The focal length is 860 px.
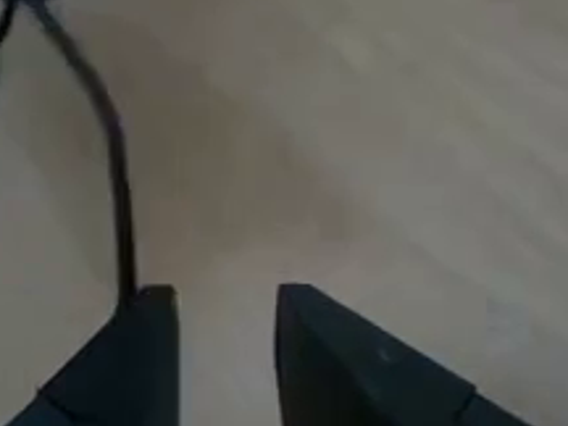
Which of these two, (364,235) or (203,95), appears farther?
(203,95)

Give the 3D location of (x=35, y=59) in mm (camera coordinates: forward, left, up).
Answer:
(207, 63, 39)

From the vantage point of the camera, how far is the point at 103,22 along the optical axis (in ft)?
0.650

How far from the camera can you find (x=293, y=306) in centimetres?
10.5

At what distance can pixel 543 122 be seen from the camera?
136 millimetres

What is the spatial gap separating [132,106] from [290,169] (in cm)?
4.6

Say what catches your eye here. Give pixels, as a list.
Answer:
- cord [122,190]

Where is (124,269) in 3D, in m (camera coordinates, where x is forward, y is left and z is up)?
(0.169, 0.032, -0.011)

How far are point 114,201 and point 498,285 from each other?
3.21 inches

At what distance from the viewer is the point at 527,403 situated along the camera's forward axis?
0.406ft

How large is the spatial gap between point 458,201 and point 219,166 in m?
0.048

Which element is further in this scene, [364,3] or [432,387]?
[364,3]

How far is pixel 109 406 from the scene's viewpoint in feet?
0.230

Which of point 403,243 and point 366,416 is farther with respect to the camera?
point 403,243

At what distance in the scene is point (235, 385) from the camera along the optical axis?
0.148 m

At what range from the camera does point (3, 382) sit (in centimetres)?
17.6

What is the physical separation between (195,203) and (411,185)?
4.4 centimetres

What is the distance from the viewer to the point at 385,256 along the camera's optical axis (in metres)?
0.141
